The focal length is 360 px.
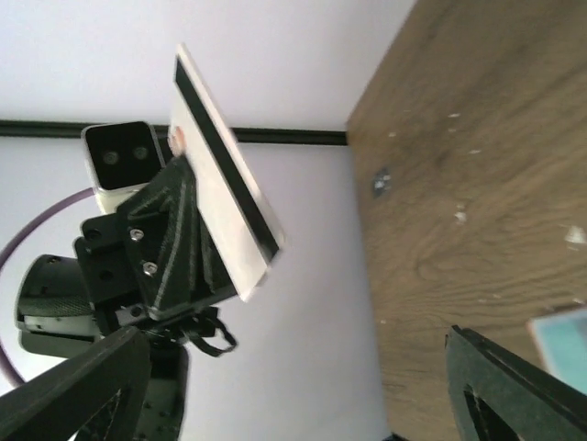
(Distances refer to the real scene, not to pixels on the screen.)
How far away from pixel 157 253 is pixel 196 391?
0.644 metres

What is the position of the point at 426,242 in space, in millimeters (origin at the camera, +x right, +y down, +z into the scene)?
(215, 34, 568)

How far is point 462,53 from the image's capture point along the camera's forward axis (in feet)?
1.558

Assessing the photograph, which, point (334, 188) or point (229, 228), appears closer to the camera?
point (229, 228)

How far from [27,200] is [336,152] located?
74.4cm

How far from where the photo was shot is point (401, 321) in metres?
0.653

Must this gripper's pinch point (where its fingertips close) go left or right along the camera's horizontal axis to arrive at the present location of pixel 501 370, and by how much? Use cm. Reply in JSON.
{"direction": "right", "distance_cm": 4.0}

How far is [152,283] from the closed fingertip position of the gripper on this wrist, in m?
0.113

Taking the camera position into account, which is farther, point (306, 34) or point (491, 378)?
point (306, 34)

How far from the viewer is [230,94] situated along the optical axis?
785 mm

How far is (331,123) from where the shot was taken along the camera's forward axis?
930 mm

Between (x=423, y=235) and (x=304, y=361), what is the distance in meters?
0.397

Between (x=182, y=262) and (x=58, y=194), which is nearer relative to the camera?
(x=182, y=262)

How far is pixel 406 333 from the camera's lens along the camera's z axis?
0.635m

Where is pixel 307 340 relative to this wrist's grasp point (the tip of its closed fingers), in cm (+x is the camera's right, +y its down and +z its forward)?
(3.4, 23.4, 70.5)

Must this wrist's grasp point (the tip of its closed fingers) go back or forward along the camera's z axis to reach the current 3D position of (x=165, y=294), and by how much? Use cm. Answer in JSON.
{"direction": "forward", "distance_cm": 8.2}

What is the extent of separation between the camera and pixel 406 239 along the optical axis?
0.630 meters

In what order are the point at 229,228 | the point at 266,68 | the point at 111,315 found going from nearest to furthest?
1. the point at 229,228
2. the point at 111,315
3. the point at 266,68

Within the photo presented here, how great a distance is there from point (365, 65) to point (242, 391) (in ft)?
2.366

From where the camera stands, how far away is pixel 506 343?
0.409m

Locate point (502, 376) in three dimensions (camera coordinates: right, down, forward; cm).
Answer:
(4.2, 3.1, 7.0)

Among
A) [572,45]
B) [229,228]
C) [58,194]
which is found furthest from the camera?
[58,194]

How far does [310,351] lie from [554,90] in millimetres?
648

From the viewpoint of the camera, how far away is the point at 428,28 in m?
0.553

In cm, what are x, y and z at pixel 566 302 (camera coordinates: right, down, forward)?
(26.2, 7.8, 33.8)

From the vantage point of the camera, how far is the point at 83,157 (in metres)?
0.843

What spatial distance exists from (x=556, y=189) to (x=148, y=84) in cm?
71.8
